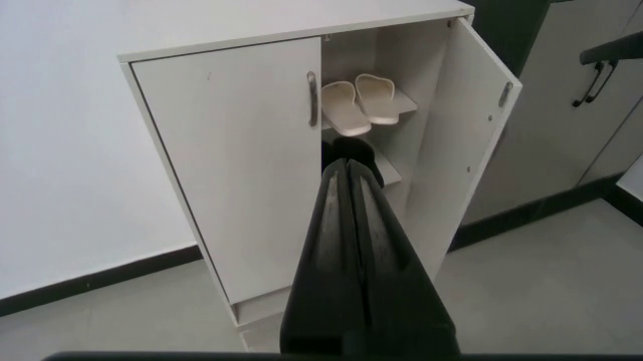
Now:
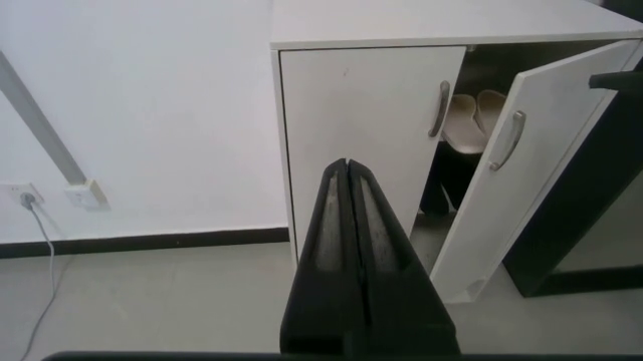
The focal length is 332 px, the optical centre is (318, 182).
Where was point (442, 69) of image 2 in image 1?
[304, 61]
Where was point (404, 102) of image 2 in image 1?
[277, 98]
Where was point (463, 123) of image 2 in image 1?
[346, 108]
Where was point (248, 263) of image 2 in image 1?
[175, 287]
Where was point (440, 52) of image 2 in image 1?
[298, 45]
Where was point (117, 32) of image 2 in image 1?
out of view
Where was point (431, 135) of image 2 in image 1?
[312, 125]
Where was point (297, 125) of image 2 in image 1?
[173, 137]
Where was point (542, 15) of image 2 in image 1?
[387, 2]
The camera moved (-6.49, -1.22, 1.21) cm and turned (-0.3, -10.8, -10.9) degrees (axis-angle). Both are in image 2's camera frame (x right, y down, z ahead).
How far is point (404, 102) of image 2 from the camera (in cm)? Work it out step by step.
Match in image 1: (277, 98)
Lens distortion: small
Corrected for the turn = (277, 98) rotated by (0.3, 10.8, 10.9) degrees = (356, 96)
Parallax in x = 356 - 404 = -48 px
Pixels from centre = 356 - 318 = 38 px
Depth = (focal length * move right - pixels from centre * move ahead) / parallax = (332 * (-6.49) - 38 * 1.21) / (-48) = (-2154.68 - 45.98) / (-48) = -2200.66 / (-48) = 45.8 cm
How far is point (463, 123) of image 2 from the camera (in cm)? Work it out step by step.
Match in image 1: (346, 108)
Lens distortion: small
Corrected for the turn = (346, 108) rotated by (0.3, 10.8, 10.9) degrees = (425, 116)
Parallax in x = 425 - 463 = -38 px
Pixels from centre = 425 - 318 = 107 px
Depth = (focal length * move right - pixels from centre * move ahead) / parallax = (332 * (-6.49) - 107 * 1.21) / (-38) = (-2154.68 - 129.47) / (-38) = -2284.15 / (-38) = 60.1 cm
